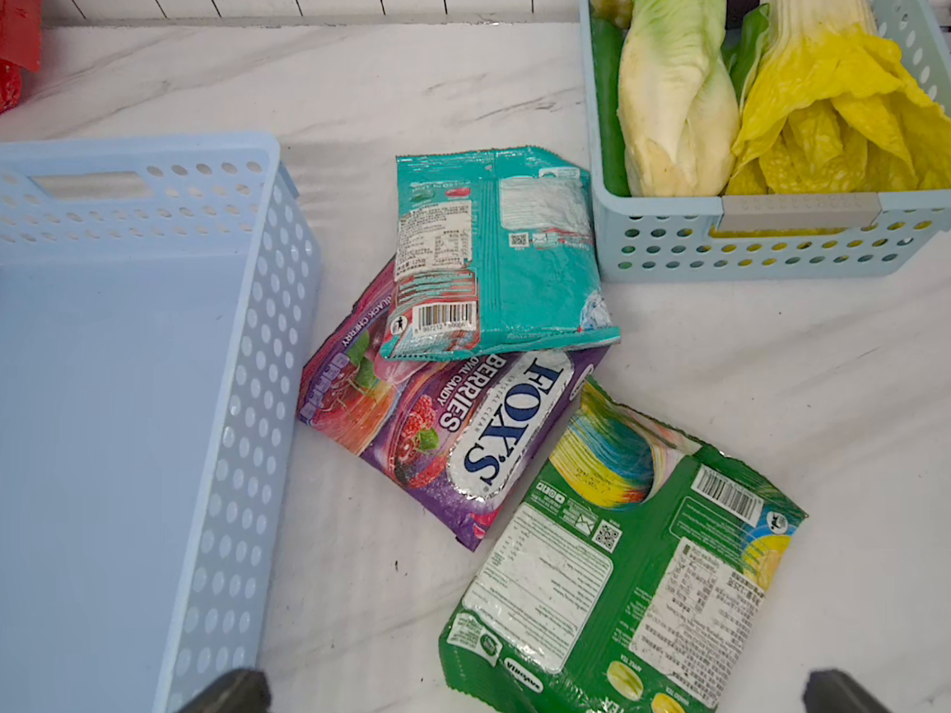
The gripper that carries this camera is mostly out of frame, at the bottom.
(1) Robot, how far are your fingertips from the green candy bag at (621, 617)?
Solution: 19.1 cm
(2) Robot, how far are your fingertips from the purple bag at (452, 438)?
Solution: 21.7 cm
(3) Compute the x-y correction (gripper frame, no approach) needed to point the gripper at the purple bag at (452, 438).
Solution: left 4.7 cm, then down 7.3 cm
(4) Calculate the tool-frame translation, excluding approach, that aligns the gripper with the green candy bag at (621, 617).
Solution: right 4.1 cm, then down 13.0 cm
